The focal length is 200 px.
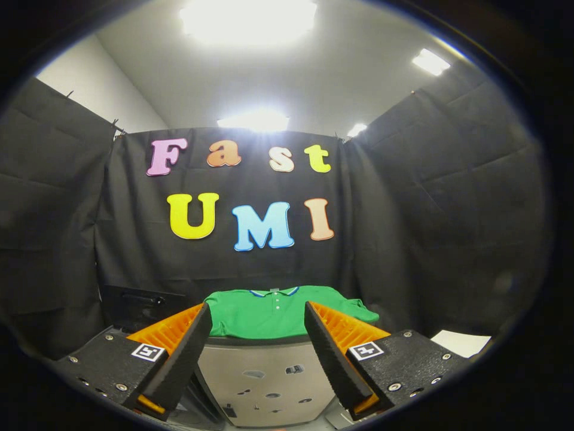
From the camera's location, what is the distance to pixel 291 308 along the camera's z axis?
16.37 inches

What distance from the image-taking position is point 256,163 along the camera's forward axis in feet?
4.108

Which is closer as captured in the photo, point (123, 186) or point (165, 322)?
point (165, 322)

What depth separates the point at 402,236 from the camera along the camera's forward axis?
0.825 m

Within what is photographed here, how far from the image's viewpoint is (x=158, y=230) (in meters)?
0.984

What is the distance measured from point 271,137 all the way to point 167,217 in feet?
3.123

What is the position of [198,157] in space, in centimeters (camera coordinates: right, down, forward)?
(-59.0, -46.8, 119.2)

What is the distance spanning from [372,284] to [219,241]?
36.64 inches

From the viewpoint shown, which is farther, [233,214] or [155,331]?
[233,214]

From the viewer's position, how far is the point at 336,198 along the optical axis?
1.228 metres

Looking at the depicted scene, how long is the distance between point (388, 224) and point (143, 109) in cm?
280.0

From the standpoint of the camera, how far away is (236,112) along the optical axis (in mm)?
2391

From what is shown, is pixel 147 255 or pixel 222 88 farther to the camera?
pixel 222 88

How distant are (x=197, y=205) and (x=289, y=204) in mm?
566

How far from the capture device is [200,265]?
101.3 cm

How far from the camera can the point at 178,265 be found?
97.0 centimetres

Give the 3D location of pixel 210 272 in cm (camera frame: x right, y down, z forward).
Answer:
(-43.1, 37.2, 101.9)

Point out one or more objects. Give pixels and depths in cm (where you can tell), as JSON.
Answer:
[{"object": "white sheet", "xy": [463, 342]}, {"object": "green polo shirt", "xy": [266, 311], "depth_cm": 39.8}]
